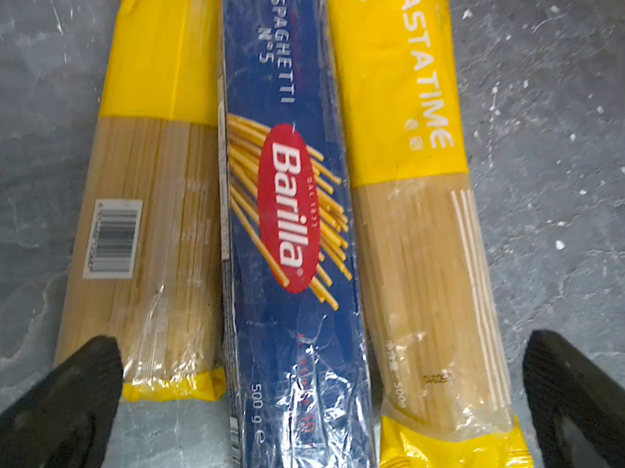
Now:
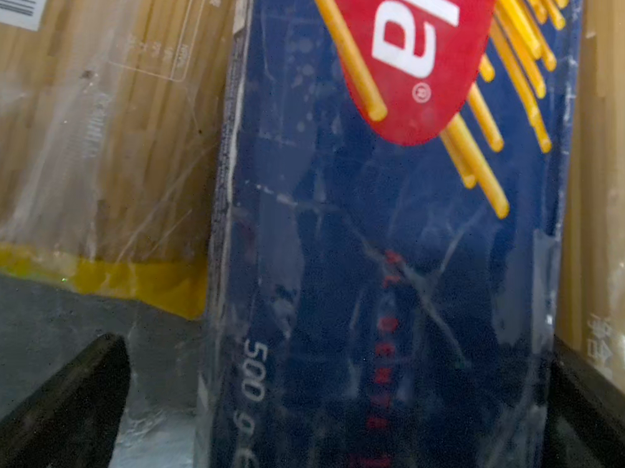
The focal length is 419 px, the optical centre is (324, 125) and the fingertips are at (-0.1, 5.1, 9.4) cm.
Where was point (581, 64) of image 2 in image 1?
[359, 240]
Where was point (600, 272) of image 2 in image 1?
[385, 321]
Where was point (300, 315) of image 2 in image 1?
[270, 368]
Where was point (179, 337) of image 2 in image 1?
[204, 417]
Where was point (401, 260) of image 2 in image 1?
[302, 335]
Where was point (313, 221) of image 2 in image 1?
[270, 329]
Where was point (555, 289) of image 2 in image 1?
[362, 332]
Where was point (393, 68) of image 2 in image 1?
[289, 265]
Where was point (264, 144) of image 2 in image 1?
[247, 305]
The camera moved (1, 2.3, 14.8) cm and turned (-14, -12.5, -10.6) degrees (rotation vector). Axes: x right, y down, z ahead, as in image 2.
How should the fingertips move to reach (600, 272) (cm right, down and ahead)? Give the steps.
In image 1: (385, 321)
Lens distortion: small
Corrected for the turn = (385, 321) rotated by (14, 12.5, 10.6) degrees = (446, 229)
Shift in x = 446 - 600 = -154 px
Pixels from centre = 446 - 324 = 122 px
Depth = (focal length * move right - pixels from centre * move ahead) / shift = (419 * 1 - 122 * 14.8) / (-154) = (419 - 1805.6) / (-154) = -1386.6 / (-154) = 9.0 cm
Right of the camera ~ 5.9 cm
Down from the camera ~ 3.0 cm
Offset = (right, down, depth) - fingertips = (5.9, 3.0, 9.0) - (-0.1, 5.1, 9.4) = (6.0, -2.1, -0.4) cm
Is that point where the fingertips would close? no
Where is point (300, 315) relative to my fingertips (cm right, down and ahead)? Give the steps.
In image 1: (270, 368)
Lens distortion: small, but non-square pixels can throw off triangulation
Depth ~ 7.4 cm
Right of the camera ~ -0.4 cm
Down from the camera ~ 3.1 cm
Offset = (right, down, depth) - fingertips = (-0.4, 3.1, 7.4) - (-0.1, 5.1, 9.4) = (-0.3, -2.0, -2.0) cm
Is that point where the fingertips would close? no
